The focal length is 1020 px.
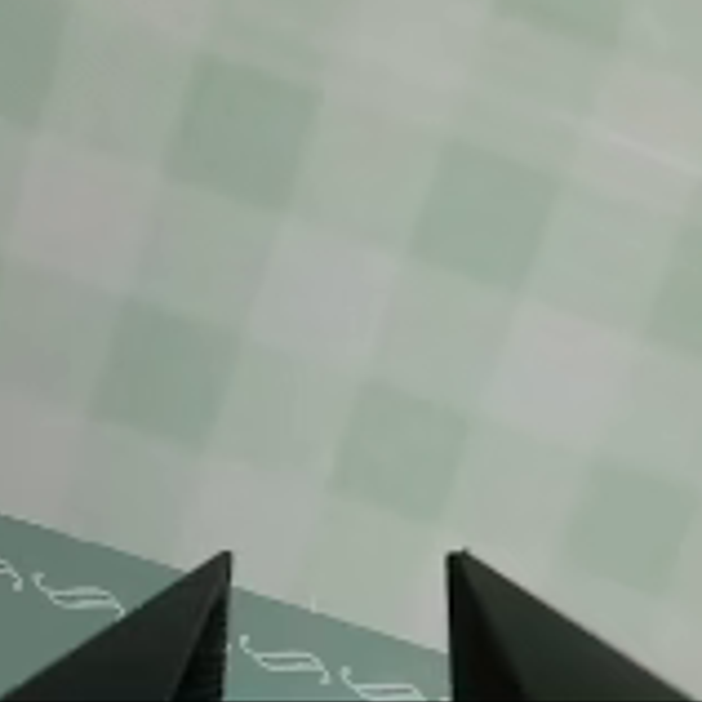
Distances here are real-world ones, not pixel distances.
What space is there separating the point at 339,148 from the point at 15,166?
99mm

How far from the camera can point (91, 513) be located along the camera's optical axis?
32.7 cm

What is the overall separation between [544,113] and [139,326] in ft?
0.466

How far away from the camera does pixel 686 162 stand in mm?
321

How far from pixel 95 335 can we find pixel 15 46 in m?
0.090

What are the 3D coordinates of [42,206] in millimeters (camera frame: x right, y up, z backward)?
(-95, 45, -314)

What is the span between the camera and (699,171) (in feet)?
1.055

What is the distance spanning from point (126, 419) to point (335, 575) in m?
0.085

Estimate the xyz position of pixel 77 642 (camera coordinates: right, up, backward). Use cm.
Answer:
(-9.0, -9.6, -33.1)

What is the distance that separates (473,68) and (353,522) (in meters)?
0.148

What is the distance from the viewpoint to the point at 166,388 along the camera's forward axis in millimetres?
323

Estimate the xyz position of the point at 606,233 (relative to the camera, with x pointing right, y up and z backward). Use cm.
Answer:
(8.0, 3.7, -32.3)

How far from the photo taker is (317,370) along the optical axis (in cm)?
32.4

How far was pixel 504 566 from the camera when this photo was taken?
0.336 m

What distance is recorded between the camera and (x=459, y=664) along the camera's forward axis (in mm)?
182

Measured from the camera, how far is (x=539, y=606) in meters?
0.163

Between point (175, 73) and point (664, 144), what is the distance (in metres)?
0.152

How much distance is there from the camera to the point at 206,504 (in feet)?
1.077
